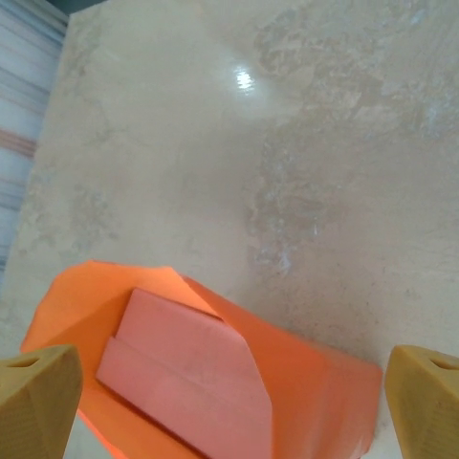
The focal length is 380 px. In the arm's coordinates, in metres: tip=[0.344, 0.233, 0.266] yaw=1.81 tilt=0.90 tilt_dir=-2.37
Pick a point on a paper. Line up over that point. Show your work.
Paper: at (310, 402)
Spot straight below the gripper: (404, 342)
Gap right in the picture ≈ -0.013 m
Gap up in the picture ≈ -0.021 m
Picture right, in the arm's axes = (cos(yaw), sin(yaw)) = (cos(1.81), sin(1.81)) = (-0.237, 0.972)
Picture up, in the arm's axes = (-sin(yaw), cos(yaw)) = (-0.972, -0.237)
Move = gap right × picture right + gap up × picture up = -0.013 × (-0.237, 0.972) + (-0.021) × (-0.972, -0.237) = (0.023, -0.008) m
Goal = tip + move = (0.344, 0.233) + (0.023, -0.008) = (0.367, 0.225) m
Distance to move = √(0.023² + (-0.008)²) = 0.024 m
Already lined up (within 0.02 m)? 0.024 ≥ 0.02, so no
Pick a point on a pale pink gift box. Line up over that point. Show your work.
Pale pink gift box: at (185, 368)
Spot straight below the gripper: (404, 342)
Gap right in the picture ≈ -0.099 m
Gap up in the picture ≈ -0.014 m
Picture right, in the arm's axes = (cos(yaw), sin(yaw)) = (cos(1.81), sin(1.81)) = (-0.237, 0.972)
Picture up, in the arm's axes = (-sin(yaw), cos(yaw)) = (-0.972, -0.237)
Move = gap right × picture right + gap up × picture up = -0.099 × (-0.237, 0.972) + (-0.014) × (-0.972, -0.237) = (0.037, -0.093) m
Goal = tip + move = (0.344, 0.233) + (0.037, -0.093) = (0.381, 0.140) m
Distance to move = √(0.037² + (-0.093)²) = 0.100 m
Already lined up (within 0.02 m)? 0.100 ≥ 0.02, so no
